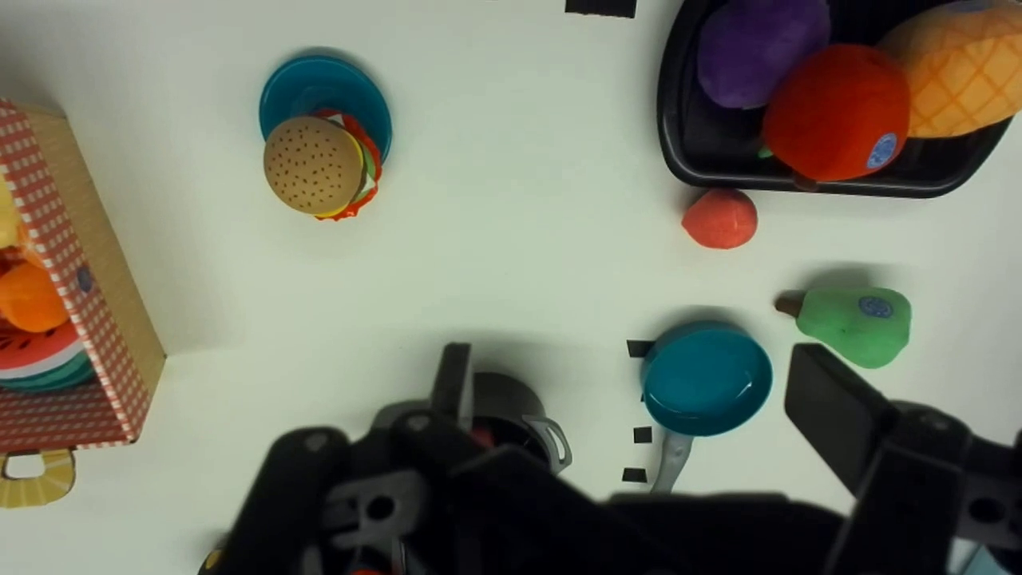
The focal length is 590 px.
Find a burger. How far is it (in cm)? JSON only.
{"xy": [315, 167], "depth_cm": 40.7}
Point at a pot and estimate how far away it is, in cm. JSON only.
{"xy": [511, 391], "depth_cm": 51.4}
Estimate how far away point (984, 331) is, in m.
0.530
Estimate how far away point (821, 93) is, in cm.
34.2
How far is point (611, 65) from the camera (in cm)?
43.6
